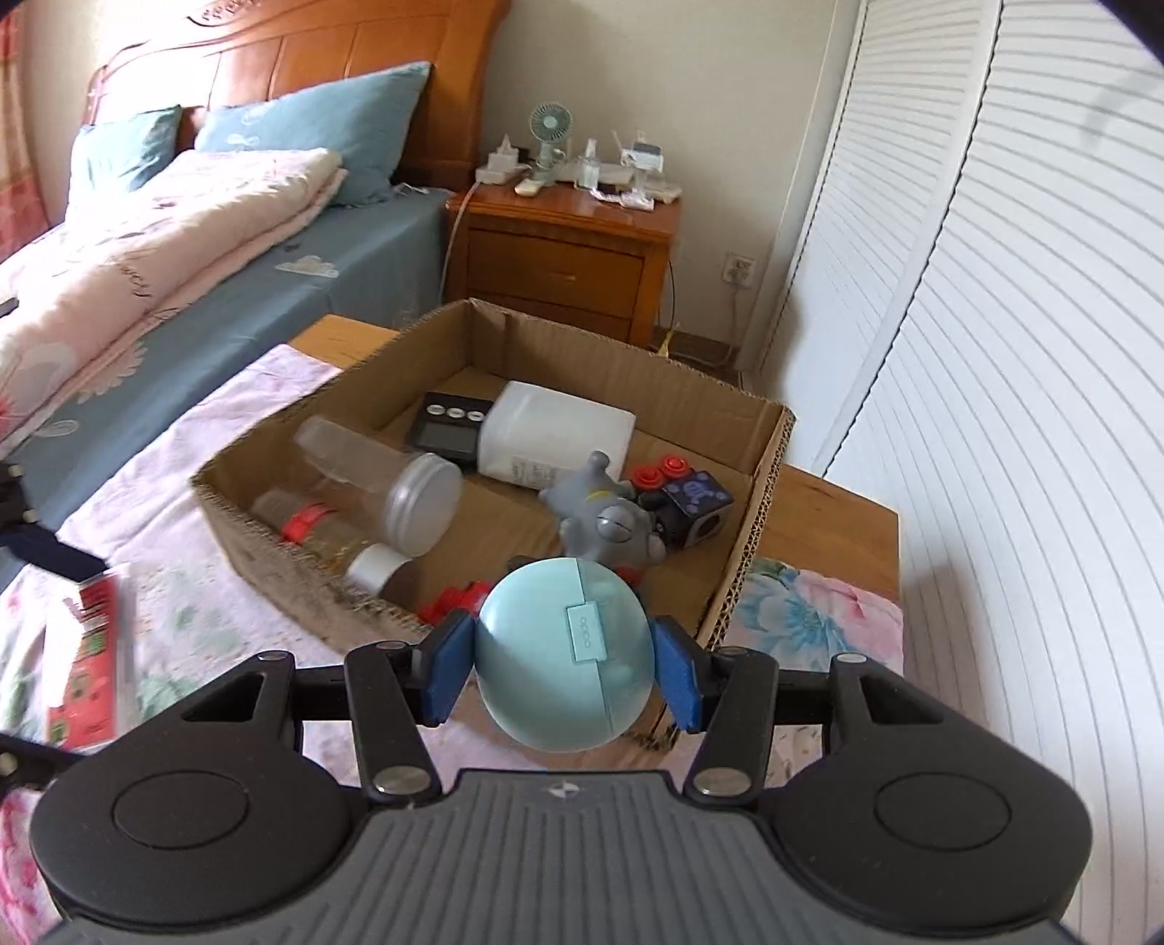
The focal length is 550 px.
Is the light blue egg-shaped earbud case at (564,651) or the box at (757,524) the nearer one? the light blue egg-shaped earbud case
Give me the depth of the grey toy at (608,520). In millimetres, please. 247 mm
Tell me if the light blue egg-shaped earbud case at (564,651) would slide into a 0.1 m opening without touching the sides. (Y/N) Y
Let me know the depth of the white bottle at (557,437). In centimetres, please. 30.7 cm
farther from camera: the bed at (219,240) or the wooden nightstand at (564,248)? the wooden nightstand
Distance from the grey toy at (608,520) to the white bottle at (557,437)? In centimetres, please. 7.9 cm
